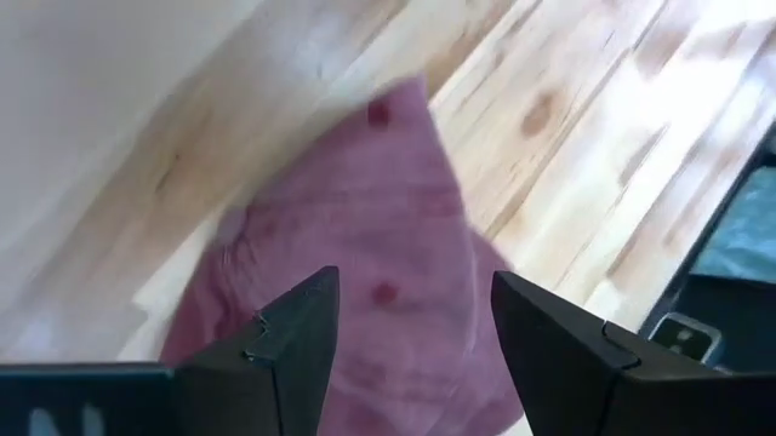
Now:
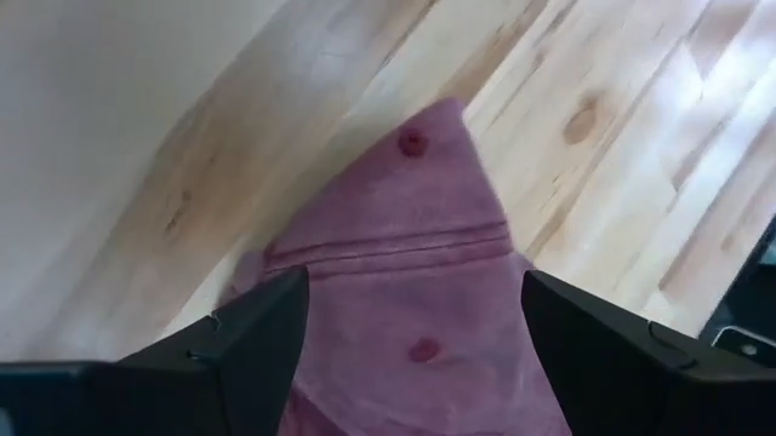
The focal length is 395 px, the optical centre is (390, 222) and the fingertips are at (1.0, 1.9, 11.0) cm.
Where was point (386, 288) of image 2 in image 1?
[353, 239]
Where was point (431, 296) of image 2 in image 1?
[390, 245]
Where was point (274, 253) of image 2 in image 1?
[257, 206]
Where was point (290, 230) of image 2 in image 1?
[270, 188]
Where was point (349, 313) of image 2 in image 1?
[318, 256]
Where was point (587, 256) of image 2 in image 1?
[541, 242]
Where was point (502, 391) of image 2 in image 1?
[454, 339]
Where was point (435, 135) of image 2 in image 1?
[400, 110]
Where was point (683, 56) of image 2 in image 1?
[629, 65]
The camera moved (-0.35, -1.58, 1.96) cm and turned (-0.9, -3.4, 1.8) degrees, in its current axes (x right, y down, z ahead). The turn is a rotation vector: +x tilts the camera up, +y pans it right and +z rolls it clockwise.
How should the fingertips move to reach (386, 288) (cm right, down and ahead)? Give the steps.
In image 1: (353, 239)
Lens distortion: small
Corrected for the turn = (353, 239) rotated by (0.9, 3.4, -1.8) degrees = (377, 234)
Parallax in y = 234 − 288 = -54 px
Pixels from centre = 234 − 222 = 12 px
Depth = (focal length × move down − pixels from centre × move ahead) / parallax = (395 × (-1.58) − 12 × 1.96) / (-54) = (-624.1 − 23.52) / (-54) = -647.62 / (-54) = 12.0 cm
Right of the camera = (x − centre x) × depth / focal length = (386 − 390) × 12.0 / 395 = -0.1 cm
Down from the camera = (y − centre y) × depth / focal length = (288 − 222) × 12.0 / 395 = 2.0 cm
From the fingertips = (right, down, depth) − fingertips = (-0.1, 2.0, 12.0) − (1.0, 1.9, 11.0) = (-1.1, 0.1, 1.0) cm
Between the fingers? maybe
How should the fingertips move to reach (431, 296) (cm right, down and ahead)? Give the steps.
In image 1: (390, 245)
Lens distortion: small
Corrected for the turn = (390, 245) rotated by (0.9, 3.4, -1.8) degrees = (414, 238)
Parallax in y = 238 − 296 = -58 px
Pixels from centre = 238 − 222 = 16 px
Depth = (focal length × move down − pixels from centre × move ahead) / parallax = (395 × (-1.58) − 16 × 1.96) / (-58) = (-624.1 − 31.36) / (-58) = -655.46 / (-58) = 11.3 cm
Right of the camera = (x − centre x) × depth / focal length = (431 − 390) × 11.3 / 395 = 1.2 cm
Down from the camera = (y − centre y) × depth / focal length = (296 − 222) × 11.3 / 395 = 2.1 cm
From the fingertips = (right, down, depth) − fingertips = (1.2, 2.1, 11.3) − (1.0, 1.9, 11.0) = (0.2, 0.2, 0.3) cm
Between the fingers? yes
